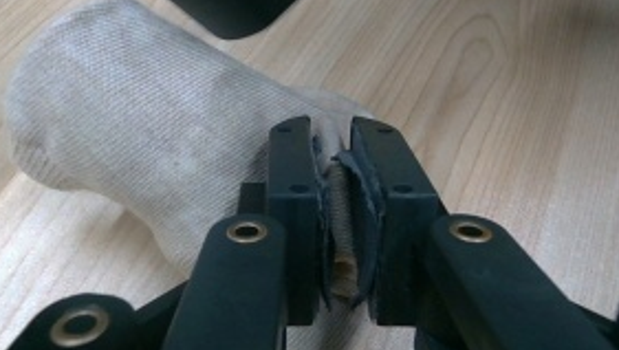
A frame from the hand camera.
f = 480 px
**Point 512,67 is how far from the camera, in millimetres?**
165 millimetres

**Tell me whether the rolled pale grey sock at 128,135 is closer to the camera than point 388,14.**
yes

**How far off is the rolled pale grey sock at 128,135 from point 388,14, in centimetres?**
11.8 centimetres

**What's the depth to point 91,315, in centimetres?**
5.8 centimetres

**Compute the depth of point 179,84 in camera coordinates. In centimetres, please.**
9.2 centimetres

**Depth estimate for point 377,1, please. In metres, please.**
0.179 metres

